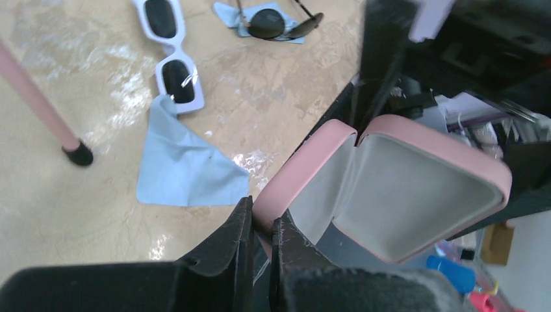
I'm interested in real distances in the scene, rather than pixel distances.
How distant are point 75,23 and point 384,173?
0.34m

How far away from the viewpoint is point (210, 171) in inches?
13.46

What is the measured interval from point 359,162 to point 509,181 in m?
0.07

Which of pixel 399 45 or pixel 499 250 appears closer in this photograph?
pixel 399 45

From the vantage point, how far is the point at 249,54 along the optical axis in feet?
1.35

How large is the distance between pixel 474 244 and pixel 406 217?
2.005 ft

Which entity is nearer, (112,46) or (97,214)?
(97,214)

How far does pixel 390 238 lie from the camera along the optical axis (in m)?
0.21

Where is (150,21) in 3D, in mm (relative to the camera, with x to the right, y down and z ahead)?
(-146, -154, 312)

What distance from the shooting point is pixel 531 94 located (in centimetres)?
12.6

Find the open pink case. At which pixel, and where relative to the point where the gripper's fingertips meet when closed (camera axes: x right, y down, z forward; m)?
[390, 195], offset (0.079, 0.000, 0.032)

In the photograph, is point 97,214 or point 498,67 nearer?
point 498,67

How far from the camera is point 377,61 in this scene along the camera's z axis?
137 mm

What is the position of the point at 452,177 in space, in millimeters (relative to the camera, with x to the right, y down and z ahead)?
(88, 10, 141)

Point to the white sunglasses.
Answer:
(170, 55)

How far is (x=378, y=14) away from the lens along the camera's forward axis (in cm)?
11.6

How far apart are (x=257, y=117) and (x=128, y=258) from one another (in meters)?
0.23

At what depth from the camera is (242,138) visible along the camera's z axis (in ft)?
1.26

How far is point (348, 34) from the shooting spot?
1.814 ft
